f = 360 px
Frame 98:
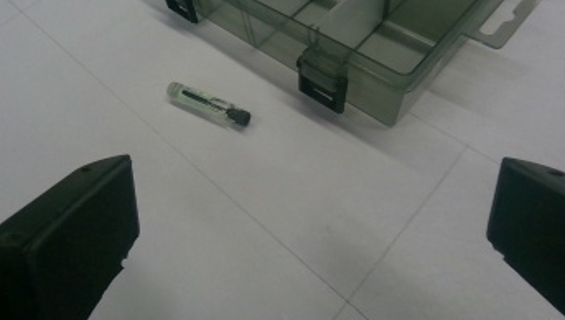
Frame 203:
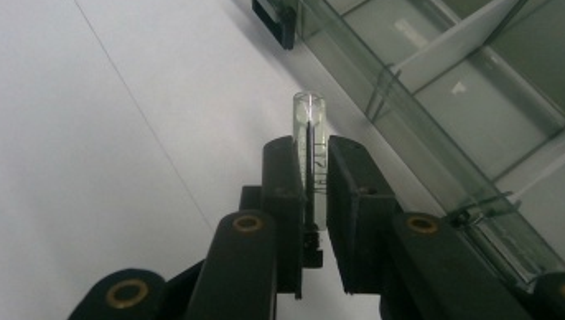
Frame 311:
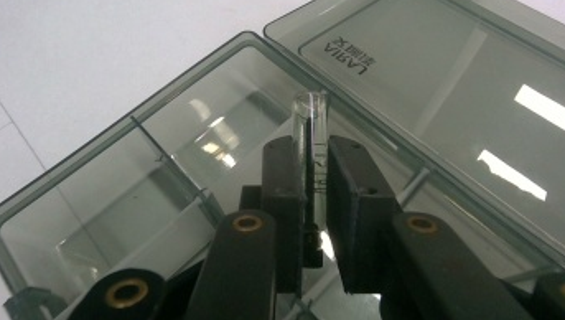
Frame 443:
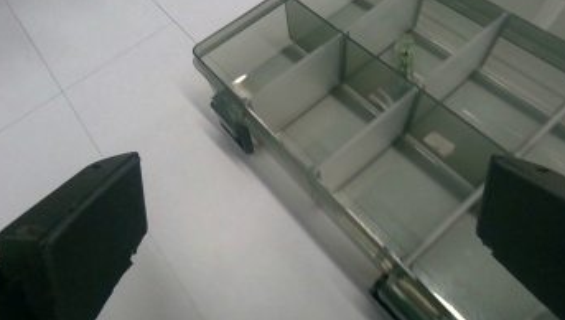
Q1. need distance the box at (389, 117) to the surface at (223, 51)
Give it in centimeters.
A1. Around 9.7 cm, point to point.

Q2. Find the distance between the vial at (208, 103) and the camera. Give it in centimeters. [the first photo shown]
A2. Depth: 19.4 cm.

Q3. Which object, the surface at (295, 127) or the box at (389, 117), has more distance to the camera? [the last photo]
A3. The surface at (295, 127) is the farther one.

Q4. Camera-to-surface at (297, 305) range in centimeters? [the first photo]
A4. 14.8 cm from the camera.

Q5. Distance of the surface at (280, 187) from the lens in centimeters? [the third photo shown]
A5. Approximately 8.0 cm.

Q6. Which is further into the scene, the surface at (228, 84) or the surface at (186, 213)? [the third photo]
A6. That's the surface at (228, 84).

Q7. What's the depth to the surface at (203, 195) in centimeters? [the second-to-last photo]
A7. The depth is 12.5 cm.

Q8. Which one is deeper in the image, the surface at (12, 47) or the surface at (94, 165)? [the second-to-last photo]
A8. The surface at (12, 47) is further.

